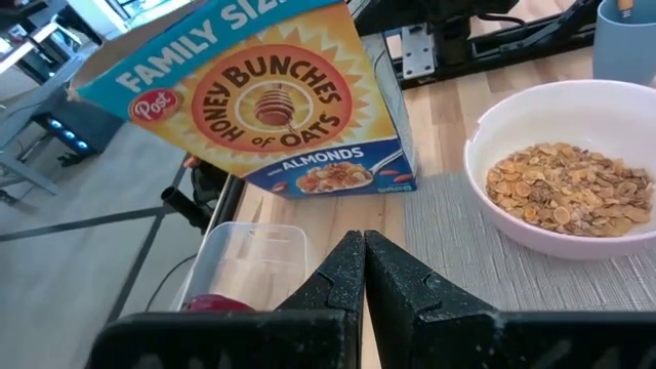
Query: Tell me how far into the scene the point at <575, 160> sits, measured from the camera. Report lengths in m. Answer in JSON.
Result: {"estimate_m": 0.346}
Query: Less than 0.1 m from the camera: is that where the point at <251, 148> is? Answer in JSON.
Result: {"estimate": false}
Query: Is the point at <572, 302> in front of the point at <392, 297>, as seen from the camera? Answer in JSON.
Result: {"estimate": false}
